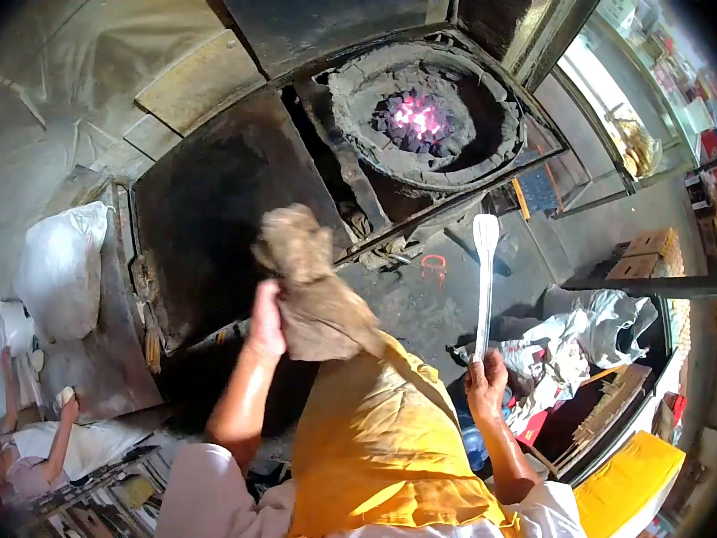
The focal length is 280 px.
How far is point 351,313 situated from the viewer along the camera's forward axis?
37.7cm

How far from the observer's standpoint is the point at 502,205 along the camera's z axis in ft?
4.117

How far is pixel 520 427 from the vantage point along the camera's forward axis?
877 millimetres

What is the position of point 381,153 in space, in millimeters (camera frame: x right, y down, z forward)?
(59, -281, 630)

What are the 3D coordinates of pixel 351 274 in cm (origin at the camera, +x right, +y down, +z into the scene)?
(-3.6, 2.8, 131.8)

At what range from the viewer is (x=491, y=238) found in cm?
43.2

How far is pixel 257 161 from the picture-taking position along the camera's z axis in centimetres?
64.6

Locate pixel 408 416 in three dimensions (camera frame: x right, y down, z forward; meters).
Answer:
(0.085, 0.239, 0.398)

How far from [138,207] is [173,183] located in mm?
180

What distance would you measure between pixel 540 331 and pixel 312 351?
953 mm

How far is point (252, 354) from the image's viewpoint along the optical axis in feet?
1.242

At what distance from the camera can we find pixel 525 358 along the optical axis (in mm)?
866

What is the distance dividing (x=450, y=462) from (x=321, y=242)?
14.67 inches

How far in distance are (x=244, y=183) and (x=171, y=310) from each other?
41.1 centimetres

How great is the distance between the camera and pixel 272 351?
38.7 centimetres

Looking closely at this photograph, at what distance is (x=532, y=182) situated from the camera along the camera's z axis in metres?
0.986

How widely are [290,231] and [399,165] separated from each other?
40.0 cm
